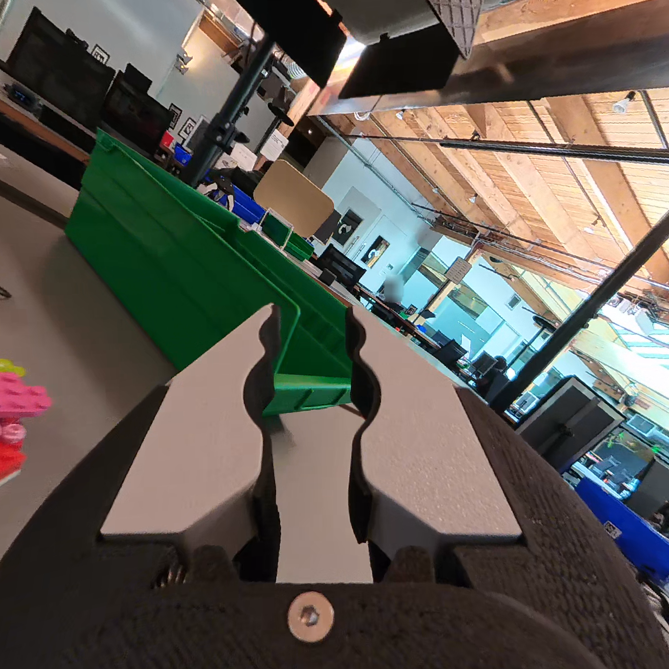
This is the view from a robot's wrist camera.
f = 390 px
Prompt: The spot at pixel (191,443) — depth (metres)? A rough figure will do.
Response: 0.08

Prompt: Need depth of the spot at pixel (546,92) from the camera. (Unit: metres) A rough figure will do.
Response: 2.39

Prompt: I need to know: is the spot at pixel (448,508) nearer the camera than the spot at pixel (474,67) is?
Response: yes

Prompt: In terms of distance to the camera, which is greater: the spot at pixel (281,227) or the spot at pixel (86,273)?
Response: spot at pixel (281,227)

Prompt: Estimate depth: the spot at pixel (0,515). (Unit: metres) A rough figure will do.
Response: 0.13

Prompt: In the actual world, the spot at pixel (474,67) is how far from the spot at pixel (86,273) (metres)? A rough figure will do.
Response: 3.67

Prompt: Between the spot at pixel (448,508) and the spot at pixel (191,443), how far is it (metres)? A rough figure will do.
Response: 0.05

